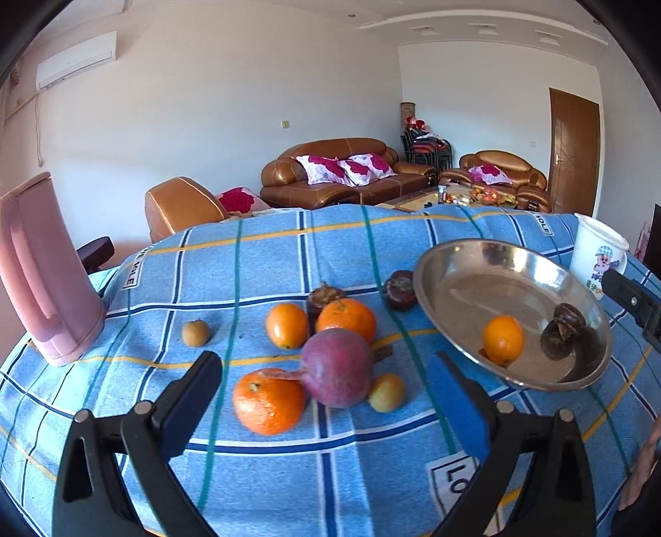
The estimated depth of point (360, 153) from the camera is 2.843 meters.
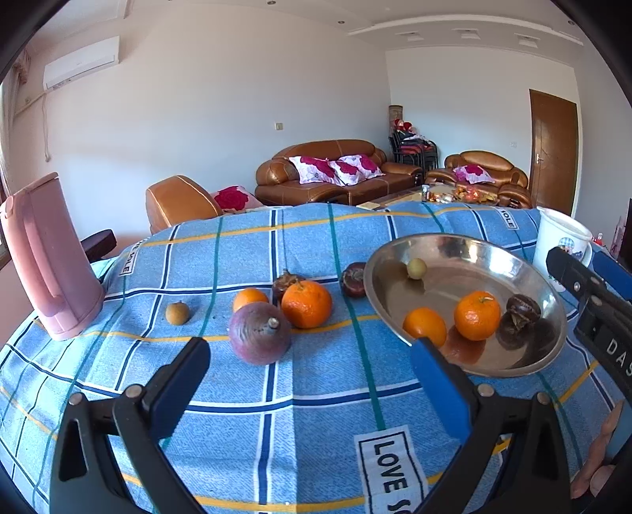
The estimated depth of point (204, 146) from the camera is 2.034 meters.
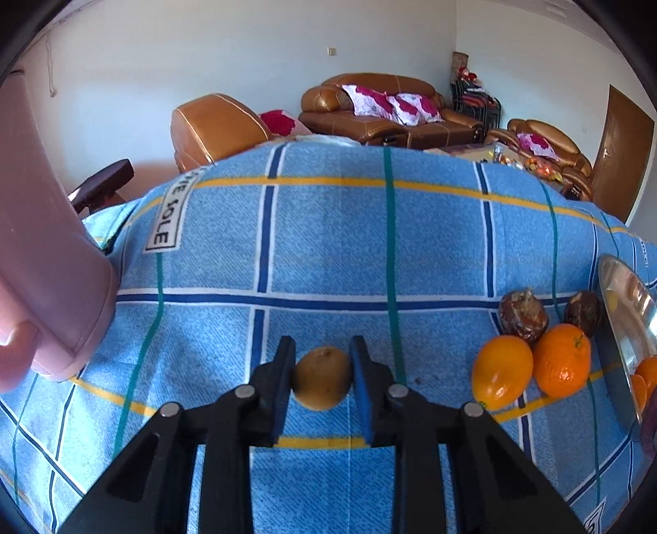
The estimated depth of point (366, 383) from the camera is 0.081 meters.
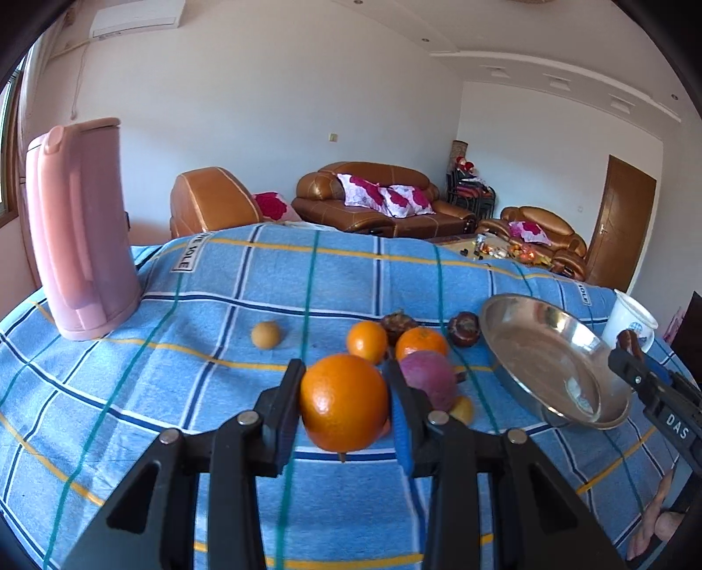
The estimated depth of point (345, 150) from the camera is 2.635 meters.
